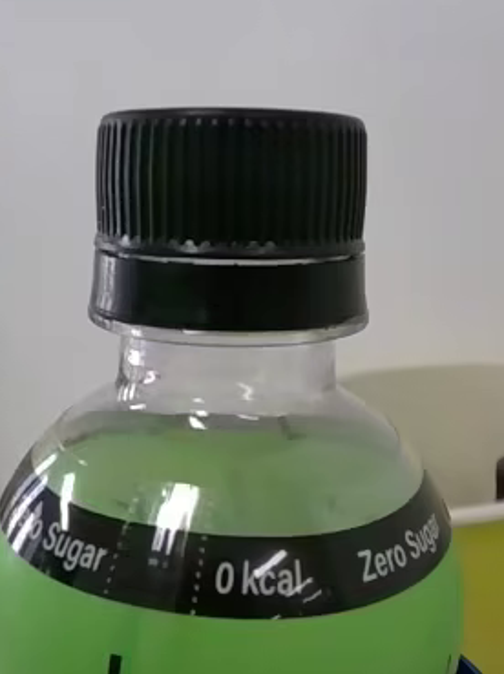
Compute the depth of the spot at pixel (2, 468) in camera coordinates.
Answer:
The depth is 75.1cm.
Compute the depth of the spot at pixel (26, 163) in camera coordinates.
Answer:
The depth is 60.3cm.
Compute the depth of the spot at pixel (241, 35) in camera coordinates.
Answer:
The depth is 45.6cm.
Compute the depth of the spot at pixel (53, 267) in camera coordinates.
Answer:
The depth is 61.9cm.
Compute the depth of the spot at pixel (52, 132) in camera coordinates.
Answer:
The depth is 57.6cm.
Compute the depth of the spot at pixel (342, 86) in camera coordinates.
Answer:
The depth is 42.7cm.
